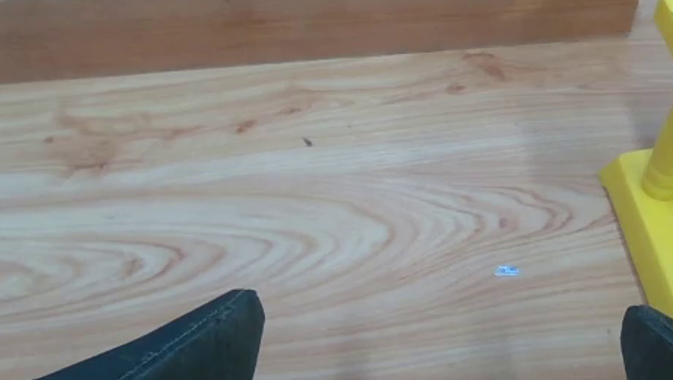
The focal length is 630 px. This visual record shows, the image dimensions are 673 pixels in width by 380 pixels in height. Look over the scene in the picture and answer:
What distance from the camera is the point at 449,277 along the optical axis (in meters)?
0.233

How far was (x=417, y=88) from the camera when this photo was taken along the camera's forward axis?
0.947ft

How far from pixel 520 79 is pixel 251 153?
12.4 cm

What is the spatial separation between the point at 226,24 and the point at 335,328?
148mm

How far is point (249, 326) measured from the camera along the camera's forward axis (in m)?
0.147

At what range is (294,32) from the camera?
0.298 meters

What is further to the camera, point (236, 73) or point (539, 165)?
point (236, 73)

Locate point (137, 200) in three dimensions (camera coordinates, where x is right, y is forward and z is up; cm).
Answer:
(-8.2, 28.4, -0.5)

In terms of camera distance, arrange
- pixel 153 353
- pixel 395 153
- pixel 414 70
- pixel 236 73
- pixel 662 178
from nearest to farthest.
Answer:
pixel 153 353, pixel 662 178, pixel 395 153, pixel 414 70, pixel 236 73

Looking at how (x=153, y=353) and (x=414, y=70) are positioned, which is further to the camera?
(x=414, y=70)

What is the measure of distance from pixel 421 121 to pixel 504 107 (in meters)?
0.037

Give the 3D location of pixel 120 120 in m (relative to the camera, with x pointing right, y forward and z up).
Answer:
(-0.098, 0.313, 0.031)

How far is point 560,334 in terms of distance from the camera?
0.211 m

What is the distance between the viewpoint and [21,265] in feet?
0.907

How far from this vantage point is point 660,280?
0.203 metres

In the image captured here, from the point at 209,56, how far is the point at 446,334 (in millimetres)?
177

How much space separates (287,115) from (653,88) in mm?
164

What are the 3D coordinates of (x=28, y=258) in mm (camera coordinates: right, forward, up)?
(-123, 278, -29)

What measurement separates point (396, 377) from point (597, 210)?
4.01 inches

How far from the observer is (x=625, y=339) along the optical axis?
13.9 centimetres

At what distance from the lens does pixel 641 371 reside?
12.5 cm

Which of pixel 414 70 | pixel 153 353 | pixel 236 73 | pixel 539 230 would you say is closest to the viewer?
pixel 153 353
